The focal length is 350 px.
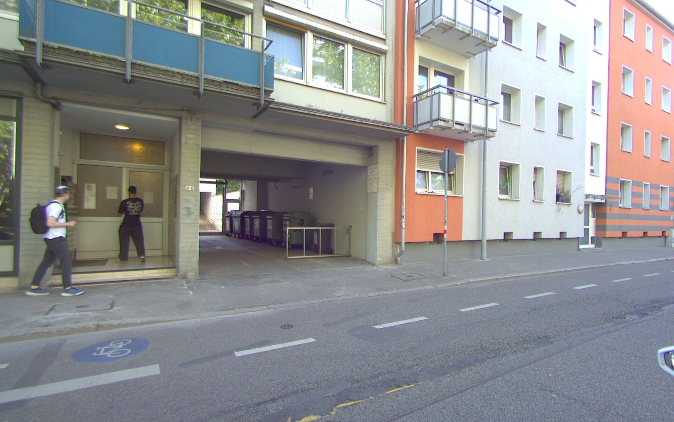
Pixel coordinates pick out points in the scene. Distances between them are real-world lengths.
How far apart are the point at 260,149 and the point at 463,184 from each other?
270 inches

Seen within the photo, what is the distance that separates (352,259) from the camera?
10.4 metres

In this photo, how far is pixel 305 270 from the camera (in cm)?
869

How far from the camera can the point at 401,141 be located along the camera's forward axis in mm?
10166

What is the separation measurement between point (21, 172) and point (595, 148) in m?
20.8

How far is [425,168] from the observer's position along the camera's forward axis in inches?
446

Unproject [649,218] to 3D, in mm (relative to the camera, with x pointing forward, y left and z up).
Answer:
(19551, -17540, -289)

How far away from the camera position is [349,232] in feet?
38.1

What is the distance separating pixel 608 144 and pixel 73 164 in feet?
70.9

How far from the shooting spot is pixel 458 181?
1169 centimetres

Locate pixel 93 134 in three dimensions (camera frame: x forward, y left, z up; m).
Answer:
(8.70, 6.19, 1.91)

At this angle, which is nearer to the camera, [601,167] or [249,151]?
[249,151]

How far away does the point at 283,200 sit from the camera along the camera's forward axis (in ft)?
55.1

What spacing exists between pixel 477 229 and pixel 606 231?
954 centimetres

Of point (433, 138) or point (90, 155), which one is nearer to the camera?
point (90, 155)

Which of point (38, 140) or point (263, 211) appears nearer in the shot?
point (38, 140)

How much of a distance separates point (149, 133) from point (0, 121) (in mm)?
3051

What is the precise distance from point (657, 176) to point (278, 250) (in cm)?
2233

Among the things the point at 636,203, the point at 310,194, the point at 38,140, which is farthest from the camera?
the point at 636,203

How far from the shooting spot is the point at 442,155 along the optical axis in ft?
29.5

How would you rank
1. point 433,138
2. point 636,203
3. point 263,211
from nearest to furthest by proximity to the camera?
point 433,138, point 263,211, point 636,203

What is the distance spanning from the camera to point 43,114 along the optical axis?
6.27m

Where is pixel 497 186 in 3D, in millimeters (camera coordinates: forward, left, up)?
(13728, -6289, 1025)
